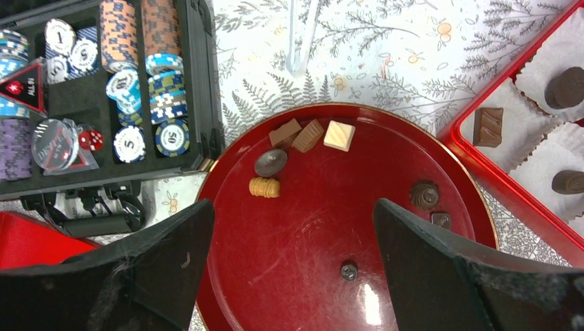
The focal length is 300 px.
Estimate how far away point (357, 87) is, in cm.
31.7
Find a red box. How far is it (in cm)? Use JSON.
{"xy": [548, 227], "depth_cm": 23.3}
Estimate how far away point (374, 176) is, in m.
0.305
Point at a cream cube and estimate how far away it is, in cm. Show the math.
Pixel: (339, 131)
Endpoints: (335, 148), (342, 122)
Size in pixels = √((342 - 335)² + (148 - 122)²) = 27 px
Actual size ≈ 2.7 cm
Depth = focal length · actual size / size in pixels = 300 · 2.7 / 27 = 30.0 cm
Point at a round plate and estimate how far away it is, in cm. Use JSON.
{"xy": [286, 238], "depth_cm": 32.2}
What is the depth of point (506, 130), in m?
0.277
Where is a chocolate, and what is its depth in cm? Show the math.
Pixel: (487, 138)
Endpoints: (486, 146), (489, 107)
Size in pixels = √((489 - 486)² + (146 - 107)²) = 39 px
Actual size ≈ 3.5 cm
Depth = focal length · actual size / size in pixels = 300 · 3.5 / 39 = 26.9 cm
